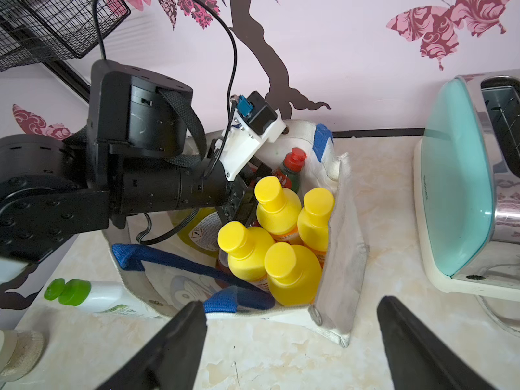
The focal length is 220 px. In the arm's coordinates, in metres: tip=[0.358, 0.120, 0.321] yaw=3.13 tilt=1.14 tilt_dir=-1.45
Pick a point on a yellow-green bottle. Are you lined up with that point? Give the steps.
Yellow-green bottle: at (292, 264)
Going straight down, the gripper lands at: (345, 352)
Gap right in the picture ≈ -0.019 m
Gap up in the picture ≈ 0.043 m
Picture right, in the arm's axes = (cos(yaw), sin(yaw)) = (cos(3.13), sin(3.13)) = (-1.000, 0.012)
Picture up, in the arm's axes = (-sin(yaw), cos(yaw)) = (-0.012, -1.000)
Move = gap right × picture right + gap up × picture up = -0.019 × (-1.000, 0.012) + 0.043 × (-0.012, -1.000) = (0.018, -0.043) m
Goal = tip + move = (0.358, 0.120) + (0.018, -0.043) = (0.376, 0.077) m
Distance to move = √(0.018² + (-0.043)²) = 0.047 m
Lined up (within 0.02 m)? 0.047 ≥ 0.02, so no
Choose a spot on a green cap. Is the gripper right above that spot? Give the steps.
Green cap: at (71, 293)
Going straight down, the gripper lands at: (345, 352)
Gap right in the picture ≈ -0.340 m
Gap up in the picture ≈ 0.051 m
Picture right, in the arm's axes = (cos(yaw), sin(yaw)) = (cos(3.13), sin(3.13)) = (-1.000, 0.012)
Picture up, in the arm's axes = (-sin(yaw), cos(yaw)) = (-0.012, -1.000)
Move = gap right × picture right + gap up × picture up = -0.340 × (-1.000, 0.012) + 0.051 × (-0.012, -1.000) = (0.339, -0.055) m
Goal = tip + move = (0.358, 0.120) + (0.339, -0.055) = (0.697, 0.065) m
Distance to move = √(0.339² + (-0.055)²) = 0.343 m
Lined up (within 0.02 m)? 0.343 ≥ 0.02, so no
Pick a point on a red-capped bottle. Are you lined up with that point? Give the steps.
Red-capped bottle: at (288, 172)
Going straight down, the gripper lands at: (345, 352)
Gap right in the picture ≈ -0.050 m
Gap up in the picture ≈ 0.210 m
Picture right, in the arm's axes = (cos(yaw), sin(yaw)) = (cos(3.13), sin(3.13)) = (-1.000, 0.012)
Picture up, in the arm's axes = (-sin(yaw), cos(yaw)) = (-0.012, -1.000)
Move = gap right × picture right + gap up × picture up = -0.050 × (-1.000, 0.012) + 0.210 × (-0.012, -1.000) = (0.047, -0.211) m
Goal = tip + move = (0.358, 0.120) + (0.047, -0.211) = (0.405, -0.091) m
Distance to move = √(0.047² + (-0.211)²) = 0.216 m
Lined up (within 0.02 m)? 0.216 ≥ 0.02, so no
